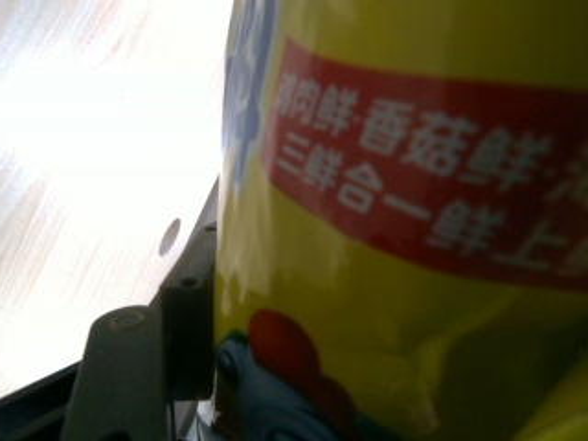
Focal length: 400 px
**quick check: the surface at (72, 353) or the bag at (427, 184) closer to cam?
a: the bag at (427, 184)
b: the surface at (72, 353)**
a: the bag at (427, 184)

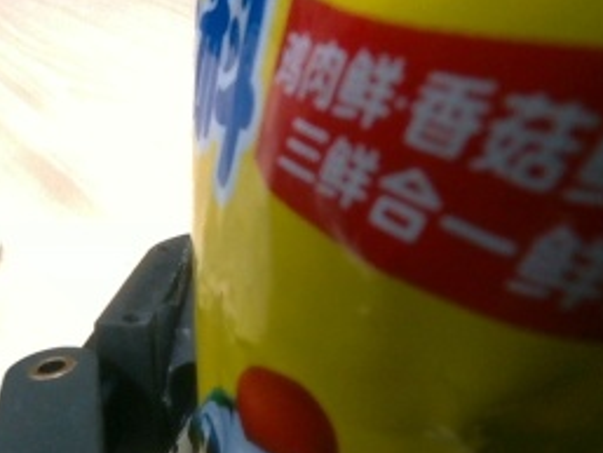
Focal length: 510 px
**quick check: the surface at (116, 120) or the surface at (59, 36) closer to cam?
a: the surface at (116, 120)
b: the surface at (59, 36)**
a: the surface at (116, 120)

